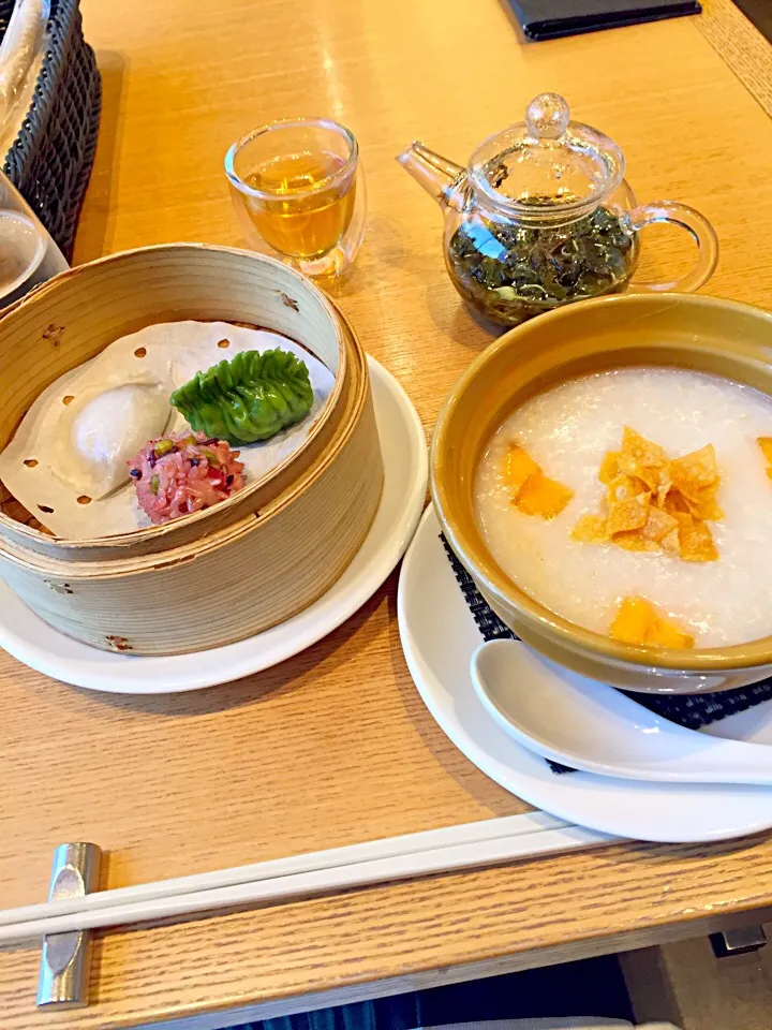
To grasp the teapot lid, the gripper must open about 6.6 cm.
In the real world, the longest dimension of the green pleated dumpling at (247, 396) is about 5.3 cm.
In the real world, the longest dimension of the glass teapot is about 13.7 cm.
To fit around the silver chopstick rest, the fingers should spread 1.4 cm.
The real-world length of the silver chopstick rest comes to approximately 4.9 cm.
Between the silver chopstick rest and the teapot lid, the one closer to the camera is the silver chopstick rest.
